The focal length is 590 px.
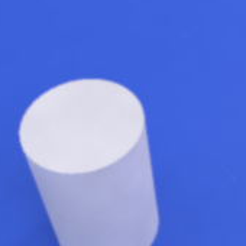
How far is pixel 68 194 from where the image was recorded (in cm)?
22.9

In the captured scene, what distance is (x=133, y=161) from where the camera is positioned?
22.8 cm

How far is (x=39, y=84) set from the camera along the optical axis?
35.8 centimetres

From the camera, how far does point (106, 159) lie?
220mm

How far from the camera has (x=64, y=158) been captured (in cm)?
22.3
